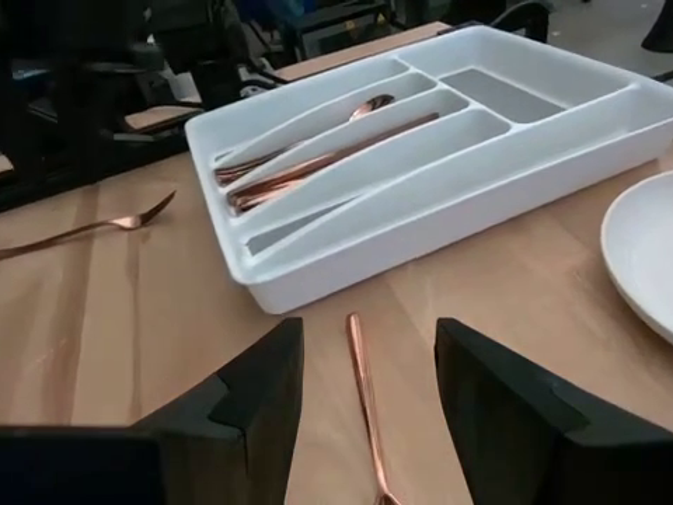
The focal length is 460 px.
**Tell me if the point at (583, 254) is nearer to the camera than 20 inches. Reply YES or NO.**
YES

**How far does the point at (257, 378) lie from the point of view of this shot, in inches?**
2.8 inches

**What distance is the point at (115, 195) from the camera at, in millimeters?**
509 millimeters

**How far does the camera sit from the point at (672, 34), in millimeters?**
2403 millimeters

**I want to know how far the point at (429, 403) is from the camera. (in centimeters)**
26.0 centimeters

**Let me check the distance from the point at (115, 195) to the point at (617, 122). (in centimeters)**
51.2 centimeters

